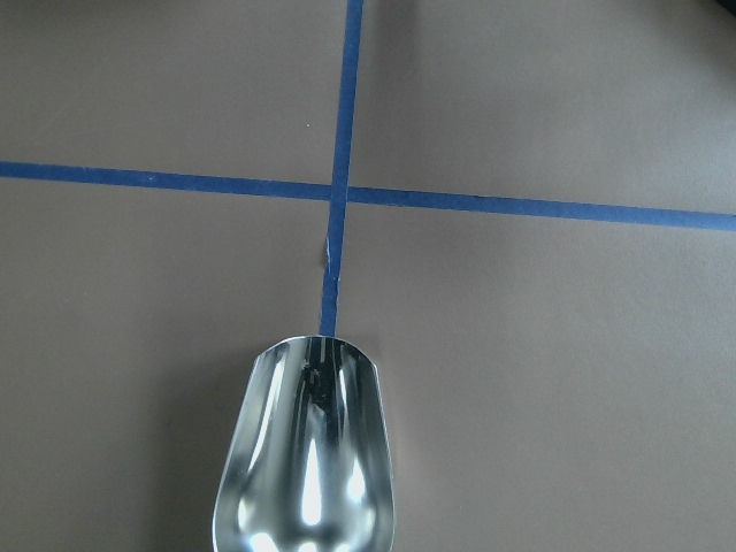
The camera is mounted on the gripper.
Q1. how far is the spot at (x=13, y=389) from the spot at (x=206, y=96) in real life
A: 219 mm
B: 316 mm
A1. A

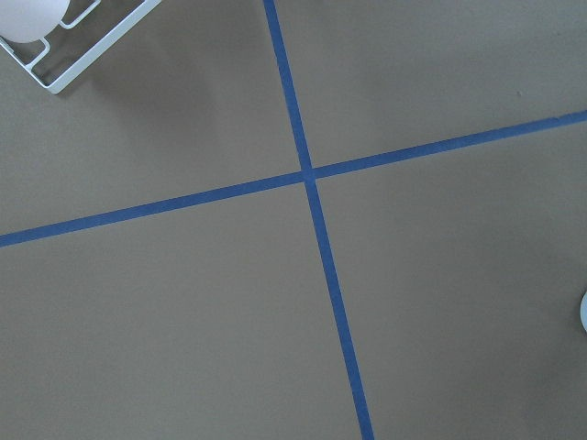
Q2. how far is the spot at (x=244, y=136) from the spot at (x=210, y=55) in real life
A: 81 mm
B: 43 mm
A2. A

